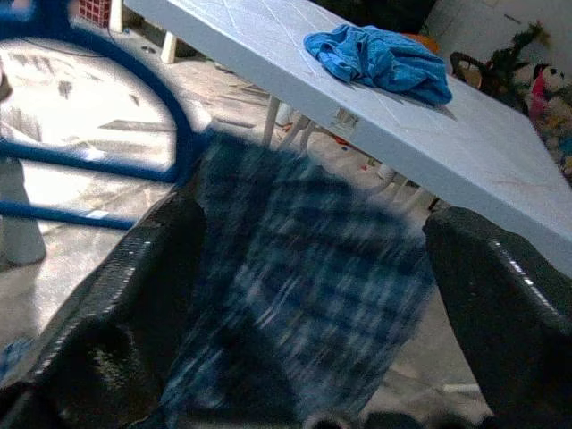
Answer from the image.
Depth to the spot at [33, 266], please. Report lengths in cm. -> about 92.3 centimetres
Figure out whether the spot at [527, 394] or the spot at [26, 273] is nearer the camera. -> the spot at [527, 394]
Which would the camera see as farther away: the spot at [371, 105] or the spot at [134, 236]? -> the spot at [371, 105]
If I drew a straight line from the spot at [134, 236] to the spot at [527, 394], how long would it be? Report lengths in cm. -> about 7.8 centimetres
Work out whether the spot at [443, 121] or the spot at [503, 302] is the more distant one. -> the spot at [443, 121]
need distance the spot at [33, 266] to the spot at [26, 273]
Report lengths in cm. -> about 2.2 centimetres
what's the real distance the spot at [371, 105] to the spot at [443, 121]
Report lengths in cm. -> about 17.5 centimetres
